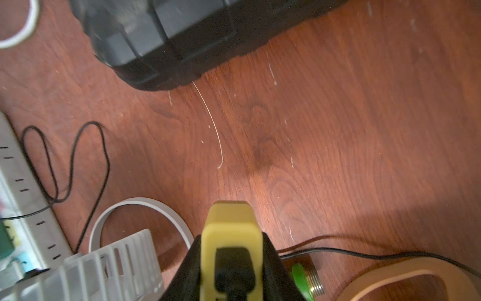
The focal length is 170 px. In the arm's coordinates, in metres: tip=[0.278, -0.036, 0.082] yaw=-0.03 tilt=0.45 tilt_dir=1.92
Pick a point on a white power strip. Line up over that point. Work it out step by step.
White power strip: pixel (45, 247)
Going straight down, the gripper lands at: (236, 245)
Gap right in the picture ≈ -0.227 m
Gap up in the picture ≈ -0.060 m
Picture right, in the arm's axes = (cos(yaw), sin(yaw)) = (cos(-0.03), sin(-0.03)) = (1.000, -0.030)
Picture up, in the arm's axes = (-sin(yaw), cos(yaw)) = (0.030, 1.000)
Move = gap right × picture right + gap up × picture up = -0.227 × (1.000, -0.030) + (-0.060) × (0.030, 1.000) = (-0.229, -0.053) m
Goal = tip + move = (0.278, -0.036) + (-0.229, -0.053) = (0.049, -0.089) m
Length of the move = √((-0.229)² + (-0.053)²) = 0.235 m
Lined up before the move (within 0.02 m)? 0.235 ≥ 0.02, so no
